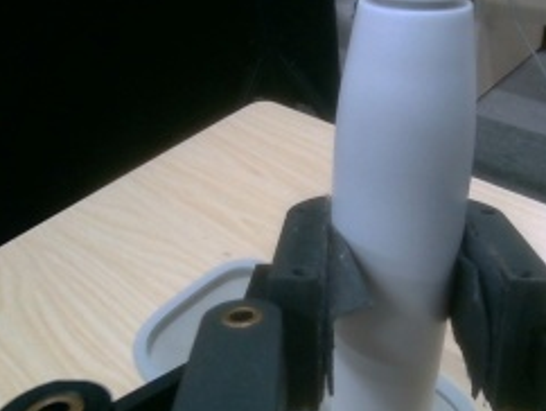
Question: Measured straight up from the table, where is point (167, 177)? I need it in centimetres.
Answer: 0.0 centimetres

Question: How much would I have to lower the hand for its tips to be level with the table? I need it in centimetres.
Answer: 21.5 centimetres

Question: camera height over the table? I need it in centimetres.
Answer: 29.4 centimetres

